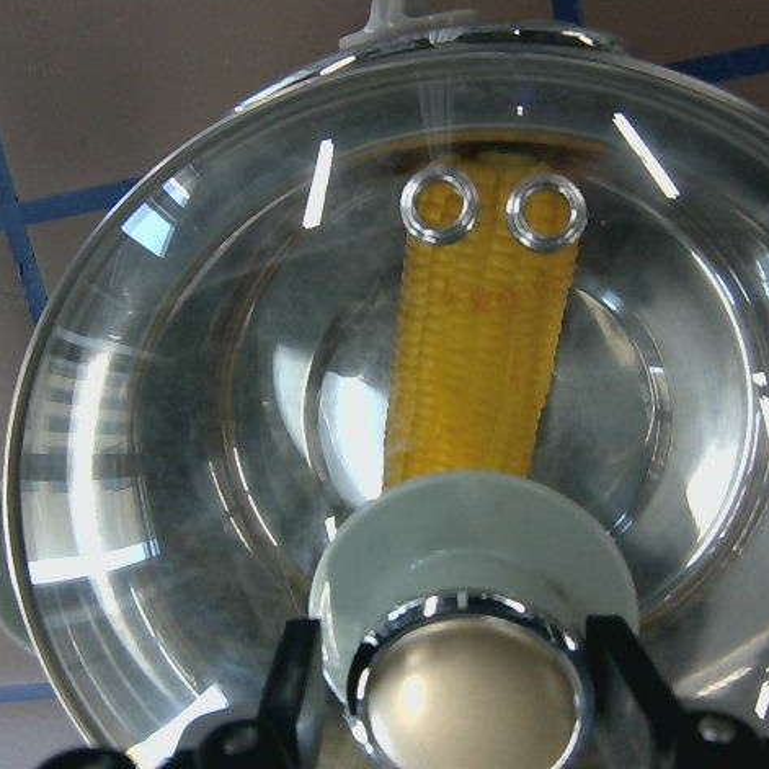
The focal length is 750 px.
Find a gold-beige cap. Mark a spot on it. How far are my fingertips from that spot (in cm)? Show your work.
Where the fingertips would meet: pixel (451, 656), depth ≈ 16.0 cm
Gold-beige cap: pixel (475, 694), depth ≈ 12.8 cm
Forward = object depth - fingertip depth = 12.8 - 16.0 = -3.2 cm
Right of the fingertips ≈ 0.2 cm
Down from the fingertips ≈ -0.5 cm
Straight-line distance = √(forward² + right² + down²) = √((-3.2)² + 0.2² + (-0.5)²) = 3.2 cm
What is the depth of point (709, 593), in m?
0.248
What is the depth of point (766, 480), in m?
0.235
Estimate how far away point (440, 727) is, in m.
0.129
